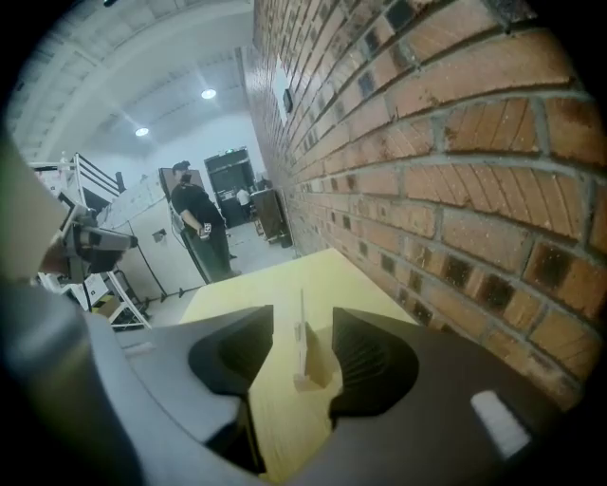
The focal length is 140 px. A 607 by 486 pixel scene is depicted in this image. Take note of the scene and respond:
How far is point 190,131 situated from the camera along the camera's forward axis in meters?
3.468

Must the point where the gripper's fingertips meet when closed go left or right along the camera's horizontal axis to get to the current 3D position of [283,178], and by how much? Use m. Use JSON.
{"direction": "left", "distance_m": 0.224}

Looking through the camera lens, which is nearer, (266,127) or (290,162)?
(290,162)

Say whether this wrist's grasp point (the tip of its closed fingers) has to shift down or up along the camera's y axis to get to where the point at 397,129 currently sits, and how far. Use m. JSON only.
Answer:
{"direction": "up", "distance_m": 0.220}

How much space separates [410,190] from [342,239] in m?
0.330

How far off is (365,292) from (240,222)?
5.557 m

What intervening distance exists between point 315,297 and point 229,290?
0.321 m

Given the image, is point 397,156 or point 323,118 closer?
point 397,156

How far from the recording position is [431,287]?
0.193 meters

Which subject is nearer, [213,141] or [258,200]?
[258,200]

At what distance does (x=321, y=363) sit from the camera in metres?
0.208

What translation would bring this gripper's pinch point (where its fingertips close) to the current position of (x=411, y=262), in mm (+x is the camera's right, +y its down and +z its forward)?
(207, -9, 124)

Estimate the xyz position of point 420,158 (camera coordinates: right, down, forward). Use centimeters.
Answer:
(16.2, -11.2, 15.2)

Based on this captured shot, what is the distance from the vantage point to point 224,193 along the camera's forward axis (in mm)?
4714

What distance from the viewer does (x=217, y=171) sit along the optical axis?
439.8 centimetres

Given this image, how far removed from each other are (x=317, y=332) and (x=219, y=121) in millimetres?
6218

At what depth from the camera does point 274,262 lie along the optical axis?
222.7 cm

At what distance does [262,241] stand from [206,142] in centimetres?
420.0

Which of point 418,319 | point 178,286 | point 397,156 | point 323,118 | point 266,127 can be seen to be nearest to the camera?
point 397,156

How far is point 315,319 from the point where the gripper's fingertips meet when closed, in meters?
0.240

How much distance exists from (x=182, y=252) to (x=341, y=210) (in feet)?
7.355

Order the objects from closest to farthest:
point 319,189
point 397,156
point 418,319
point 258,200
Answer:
point 397,156, point 418,319, point 319,189, point 258,200

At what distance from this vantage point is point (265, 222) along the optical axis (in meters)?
2.673

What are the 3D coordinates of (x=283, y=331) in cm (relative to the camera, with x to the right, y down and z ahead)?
(-4.8, 21.0, 28.8)

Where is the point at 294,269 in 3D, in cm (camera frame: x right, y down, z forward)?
(-3.7, 11.2, 52.1)

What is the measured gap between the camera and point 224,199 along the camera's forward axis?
478.1 centimetres

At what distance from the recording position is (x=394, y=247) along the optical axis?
26.7 cm
